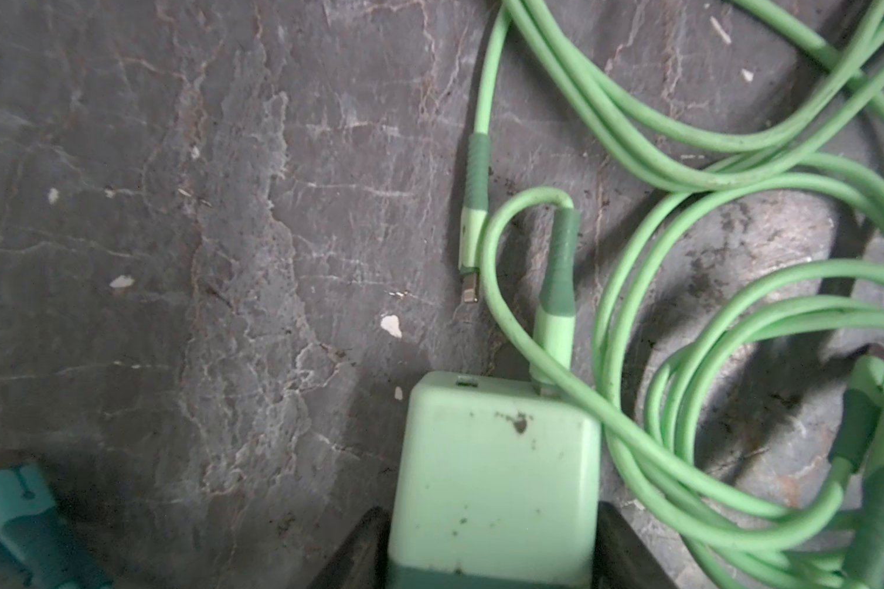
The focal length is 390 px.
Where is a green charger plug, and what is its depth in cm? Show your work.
Position in the image: (492, 535)
Edges: (396, 494), (596, 514)
Apparent span = sqrt((596 - 396)^2 + (514 - 494)^2) = 201 px
Real span: about 4.1 cm
Distance = focal length * real span / apparent span = 390 * 4.1 / 201 = 8.0 cm
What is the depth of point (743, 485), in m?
0.10
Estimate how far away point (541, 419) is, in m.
0.08
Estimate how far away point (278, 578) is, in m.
0.10
